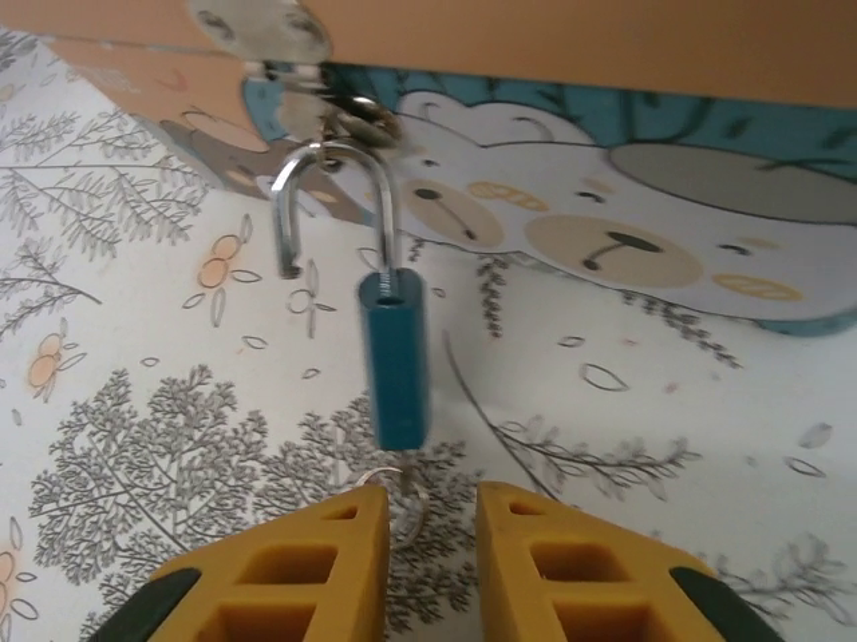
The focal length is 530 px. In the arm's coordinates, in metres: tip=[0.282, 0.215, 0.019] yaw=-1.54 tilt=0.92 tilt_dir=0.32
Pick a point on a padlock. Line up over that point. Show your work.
Padlock: pixel (398, 355)
Going straight down, the gripper lands at: (447, 514)
Offset right in the picture: about 0.003 m
Offset up in the picture: about 0.022 m
Picture right, in the arm's axes = (cos(yaw), sin(yaw)) = (cos(-1.54), sin(-1.54)) = (0.031, -1.000)
Picture up, in the arm's axes = (-sin(yaw), cos(yaw)) = (1.000, 0.031)
Move = offset right * picture right + offset up * picture up = 0.003 * (0.031, -1.000) + 0.022 * (1.000, 0.031) = (0.022, -0.002) m
New position = tip + move = (0.282, 0.215) + (0.022, -0.002) = (0.304, 0.213) m
Distance to move = sqrt(0.022^2 + (-0.002)^2) = 0.022 m
Lined up already (within 0.02 m)? 0.022 >= 0.02, so no
